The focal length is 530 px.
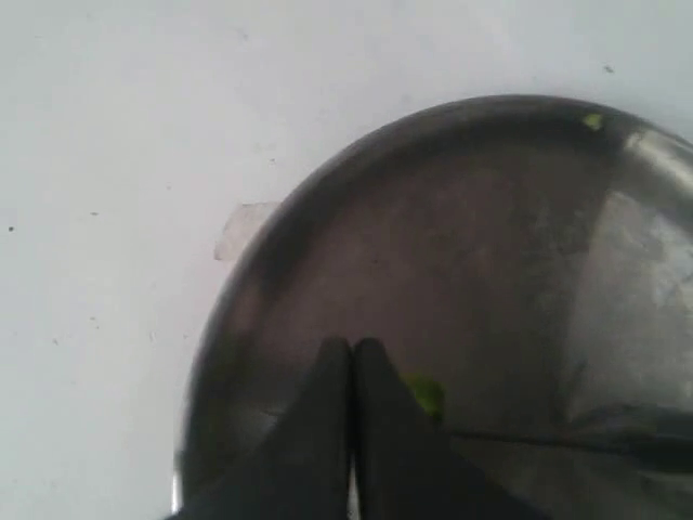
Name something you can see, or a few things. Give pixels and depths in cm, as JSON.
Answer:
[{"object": "plate", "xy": [455, 250], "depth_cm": 20.8}, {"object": "vegetable", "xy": [430, 397], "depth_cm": 18.8}, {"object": "tiny green scrap", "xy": [591, 122], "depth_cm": 22.1}]

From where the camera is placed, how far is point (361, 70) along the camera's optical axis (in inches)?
8.99

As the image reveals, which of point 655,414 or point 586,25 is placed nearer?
point 655,414

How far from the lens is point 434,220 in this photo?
0.686 feet

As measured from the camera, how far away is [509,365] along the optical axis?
0.652 ft

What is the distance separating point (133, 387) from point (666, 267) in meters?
0.208

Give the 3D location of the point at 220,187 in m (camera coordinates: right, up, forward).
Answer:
(-0.048, 0.018, 0.204)

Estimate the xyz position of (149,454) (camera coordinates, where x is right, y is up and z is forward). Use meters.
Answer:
(-0.063, -0.071, 0.175)

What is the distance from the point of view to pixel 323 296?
19.4cm

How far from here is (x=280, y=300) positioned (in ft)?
0.623

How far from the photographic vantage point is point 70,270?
0.187 meters

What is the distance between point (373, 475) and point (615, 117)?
20.2 cm

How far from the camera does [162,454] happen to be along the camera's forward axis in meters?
0.175

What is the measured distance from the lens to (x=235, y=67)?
219 mm

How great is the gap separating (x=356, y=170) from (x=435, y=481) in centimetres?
15.1
